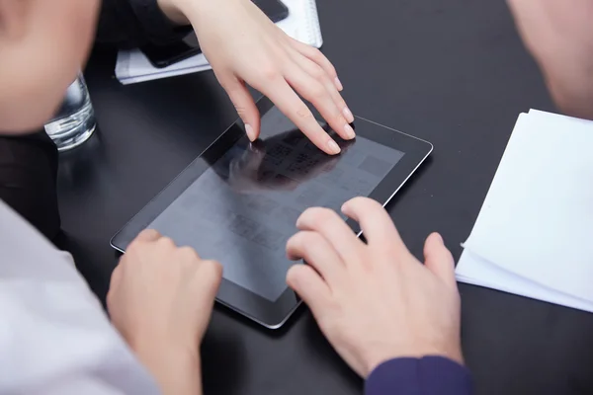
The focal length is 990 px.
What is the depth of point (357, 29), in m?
0.996
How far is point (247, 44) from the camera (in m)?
0.911
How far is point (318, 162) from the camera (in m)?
0.857
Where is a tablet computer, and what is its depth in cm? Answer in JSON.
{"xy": [271, 201], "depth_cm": 82.8}
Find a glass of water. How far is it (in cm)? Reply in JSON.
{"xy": [73, 118], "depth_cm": 90.0}
